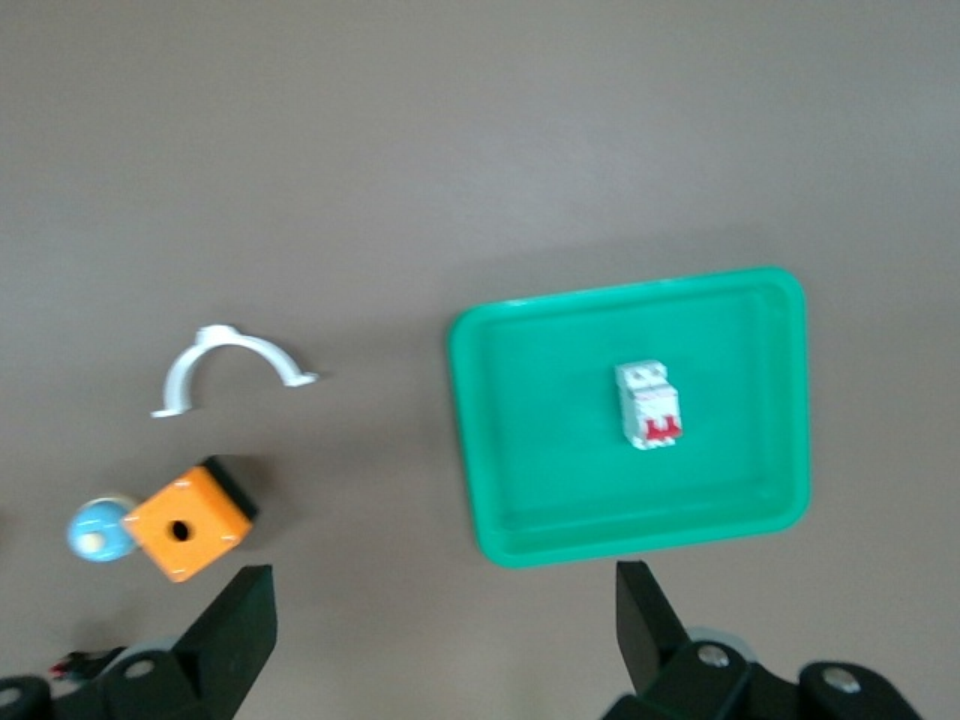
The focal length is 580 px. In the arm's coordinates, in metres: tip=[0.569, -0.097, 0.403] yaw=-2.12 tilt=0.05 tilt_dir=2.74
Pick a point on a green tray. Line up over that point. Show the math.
Green tray: pixel (564, 491)
Going straight down, the gripper lands at: (465, 360)
Offset right in the image ≈ 0.099 m
Offset up in the image ≈ -0.140 m
Image right, in the arm's axes = (cos(yaw), sin(yaw)) = (cos(-2.12), sin(-2.12)) = (-0.522, -0.853)
Image up, in the arm's axes = (-sin(yaw), cos(yaw)) = (0.853, -0.522)
Move = offset right * image right + offset up * image up = 0.099 * (-0.522, -0.853) + (-0.140) * (0.853, -0.522) = (-0.171, -0.011) m
Goal = tip + move = (0.569, -0.097) + (-0.171, -0.011) = (0.398, -0.108) m
Distance to move = sqrt((-0.171)^2 + (-0.011)^2) = 0.171 m
Lined up already (within 0.02 m)? 0.171 >= 0.02, so no
